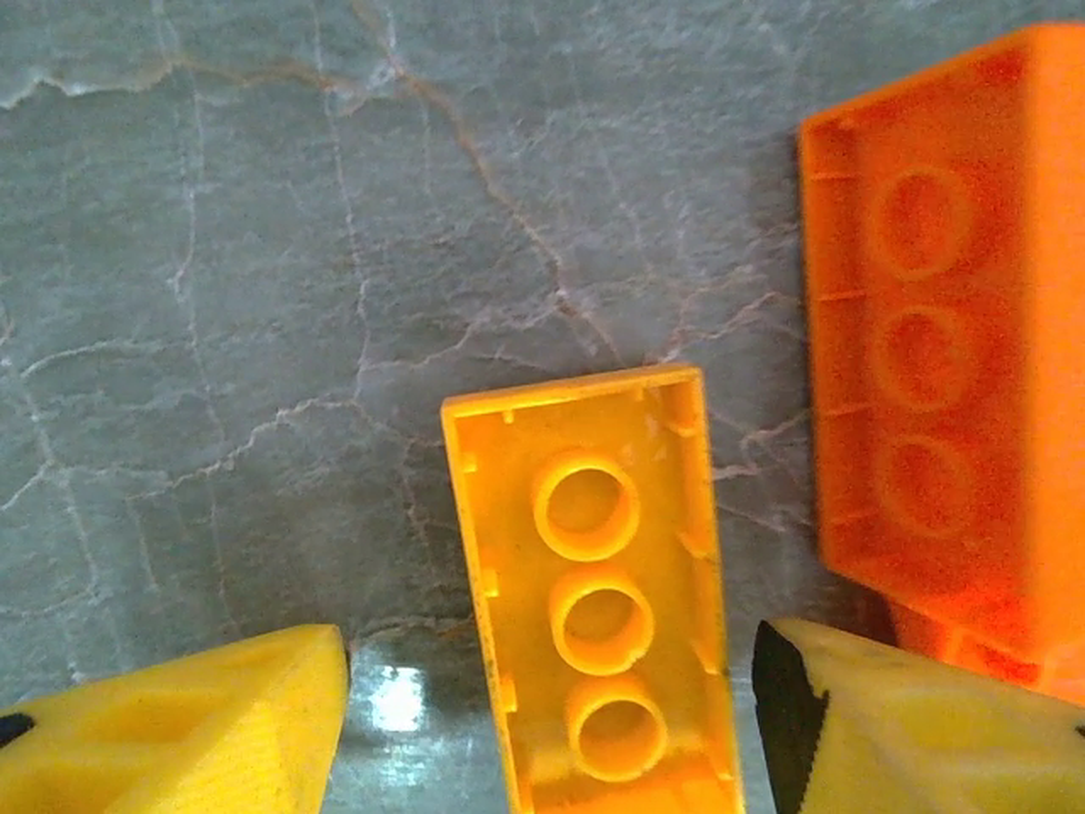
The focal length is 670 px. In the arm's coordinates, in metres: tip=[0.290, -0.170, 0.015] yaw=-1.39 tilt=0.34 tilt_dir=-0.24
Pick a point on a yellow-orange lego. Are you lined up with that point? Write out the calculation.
Yellow-orange lego: at (594, 594)
Spot straight below the gripper: (542, 655)
Gap right in the image ≈ 0.007 m
Gap up in the image ≈ 0.009 m
Image right, in the arm's axes = (cos(yaw), sin(yaw)) = (cos(-1.39), sin(-1.39)) = (0.180, -0.984)
Image up, in the arm's axes = (-sin(yaw), cos(yaw)) = (0.984, 0.180)
Move = gap right × image right + gap up × image up = 0.007 × (0.180, -0.984) + 0.009 × (0.984, 0.180) = (0.010, -0.005) m
New position = tip + move = (0.290, -0.170) + (0.010, -0.005) = (0.300, -0.175) m
Distance to move = √(0.010² + (-0.005)²) = 0.011 m
Lined up (within 0.02 m)? 0.011 < 0.02, so yes
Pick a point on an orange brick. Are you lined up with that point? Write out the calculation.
Orange brick: at (950, 390)
Spot straight below the gripper: (542, 655)
Gap right in the image ≈ 0.050 m
Gap up in the image ≈ 0.037 m
Image right, in the arm's axes = (cos(yaw), sin(yaw)) = (cos(-1.39), sin(-1.39)) = (0.180, -0.984)
Image up, in the arm's axes = (-sin(yaw), cos(yaw)) = (0.984, 0.180)
Move = gap right × image right + gap up × image up = 0.050 × (0.180, -0.984) + 0.037 × (0.984, 0.180) = (0.045, -0.043) m
New position = tip + move = (0.290, -0.170) + (0.045, -0.043) = (0.335, -0.213) m
Distance to move = √(0.045² + (-0.043)²) = 0.062 m
Lined up (within 0.02 m)? 0.062 ≥ 0.02, so no
